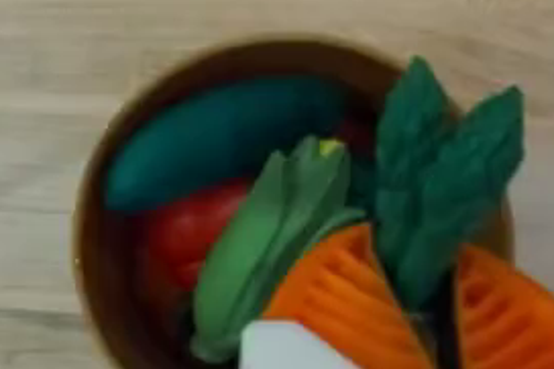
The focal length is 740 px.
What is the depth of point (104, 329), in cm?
25.9
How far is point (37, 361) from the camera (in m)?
0.354
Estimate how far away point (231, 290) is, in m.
0.258
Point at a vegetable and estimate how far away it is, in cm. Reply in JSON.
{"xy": [206, 141], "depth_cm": 26.7}
